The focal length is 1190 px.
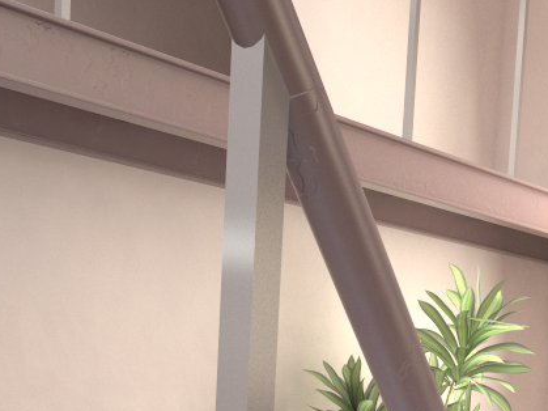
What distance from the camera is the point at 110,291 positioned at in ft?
15.1

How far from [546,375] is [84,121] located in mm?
3863

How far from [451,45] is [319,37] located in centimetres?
116

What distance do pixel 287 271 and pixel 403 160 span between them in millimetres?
842

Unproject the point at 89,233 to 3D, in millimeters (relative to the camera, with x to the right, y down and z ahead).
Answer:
(-671, 115, 4547)

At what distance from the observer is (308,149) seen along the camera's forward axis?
911mm

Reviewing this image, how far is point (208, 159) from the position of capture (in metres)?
5.03

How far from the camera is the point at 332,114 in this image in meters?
0.92

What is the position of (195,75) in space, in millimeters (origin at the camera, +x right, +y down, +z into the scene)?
(-239, -388, 3990)

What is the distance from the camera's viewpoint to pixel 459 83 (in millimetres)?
6741

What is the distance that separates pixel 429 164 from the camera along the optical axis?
16.5ft

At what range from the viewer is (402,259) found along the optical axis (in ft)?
20.0

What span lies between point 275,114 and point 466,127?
601 cm

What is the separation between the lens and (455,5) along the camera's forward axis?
6.72 meters

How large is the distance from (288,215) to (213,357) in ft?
2.56

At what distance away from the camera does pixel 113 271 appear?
4.62 m

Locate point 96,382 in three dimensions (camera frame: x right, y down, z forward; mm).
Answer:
(-671, 660, 4520)

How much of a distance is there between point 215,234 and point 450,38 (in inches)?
88.2
